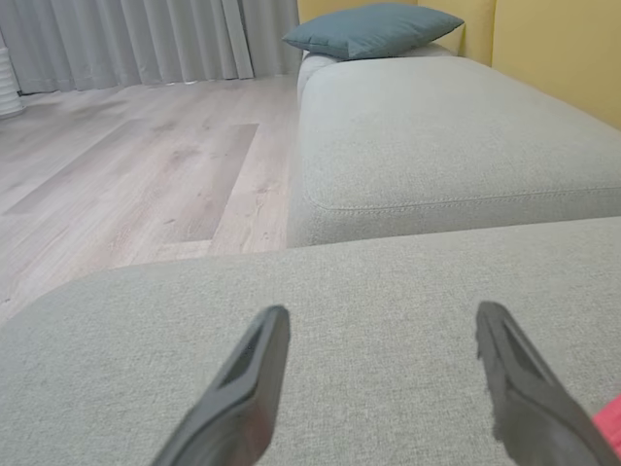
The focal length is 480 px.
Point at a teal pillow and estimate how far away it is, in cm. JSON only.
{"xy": [382, 29], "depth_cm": 156.7}
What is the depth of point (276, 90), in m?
3.006
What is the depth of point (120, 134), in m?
2.258
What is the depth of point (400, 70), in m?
1.253
